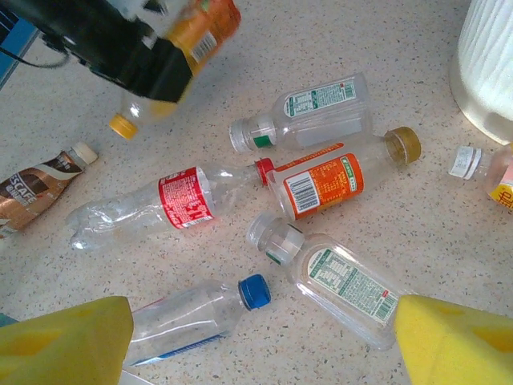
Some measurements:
the red-label bottle located at 183,204 vs the blue-capped bottle located at 200,313 closer to fingers: The blue-capped bottle.
closer to TCP (the brown bottle located at 36,184/the orange-label bottle located at 321,184): The orange-label bottle.
the green-label bottle located at 345,289 L-R distance from jaws: Right by 7.1 centimetres.
forward reach from the gripper tips to the green-label bottle located at 345,289: 13.3 centimetres.
